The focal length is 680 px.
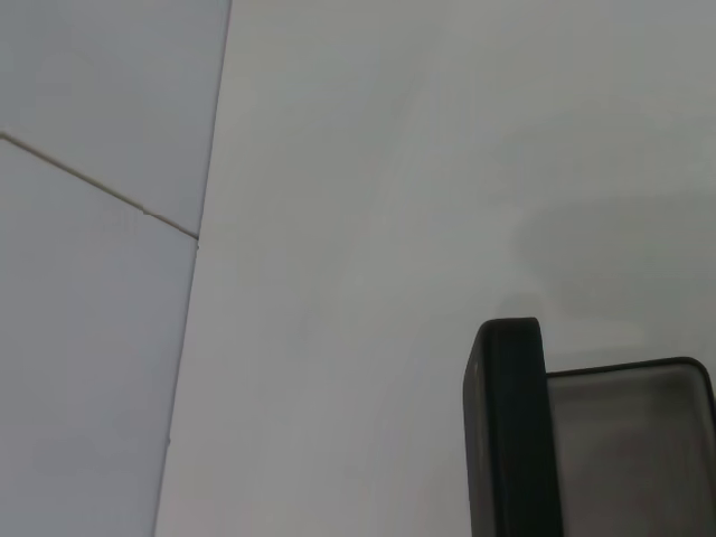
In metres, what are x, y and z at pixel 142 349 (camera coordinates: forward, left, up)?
(0.401, 0.122, -0.046)

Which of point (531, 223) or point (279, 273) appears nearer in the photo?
point (531, 223)

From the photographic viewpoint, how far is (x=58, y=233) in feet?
1.232

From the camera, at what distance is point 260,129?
496mm

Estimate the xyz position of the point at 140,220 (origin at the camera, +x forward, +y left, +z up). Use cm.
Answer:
(42.3, 13.0, 3.1)

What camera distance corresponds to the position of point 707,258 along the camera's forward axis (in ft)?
0.921

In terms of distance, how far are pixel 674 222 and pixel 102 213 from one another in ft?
0.996

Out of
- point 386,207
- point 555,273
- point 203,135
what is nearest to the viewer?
point 555,273

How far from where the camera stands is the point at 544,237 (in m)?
0.325

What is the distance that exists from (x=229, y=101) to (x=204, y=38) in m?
0.049

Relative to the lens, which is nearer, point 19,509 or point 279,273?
point 19,509

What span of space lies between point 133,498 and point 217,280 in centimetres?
14.4

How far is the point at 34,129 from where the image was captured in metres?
0.380

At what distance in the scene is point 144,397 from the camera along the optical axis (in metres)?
0.396

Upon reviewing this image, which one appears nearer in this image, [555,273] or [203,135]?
[555,273]

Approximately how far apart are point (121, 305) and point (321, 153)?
0.516ft

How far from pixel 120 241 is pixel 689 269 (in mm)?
303

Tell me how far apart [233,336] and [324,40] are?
8.80 inches

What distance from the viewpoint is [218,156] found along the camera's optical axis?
0.508m

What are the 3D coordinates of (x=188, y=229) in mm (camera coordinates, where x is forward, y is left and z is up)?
(454, 108, 28)

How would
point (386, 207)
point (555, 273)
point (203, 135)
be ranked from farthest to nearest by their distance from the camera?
point (203, 135), point (386, 207), point (555, 273)

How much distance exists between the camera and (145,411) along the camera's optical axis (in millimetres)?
395

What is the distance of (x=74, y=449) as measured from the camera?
0.354 m
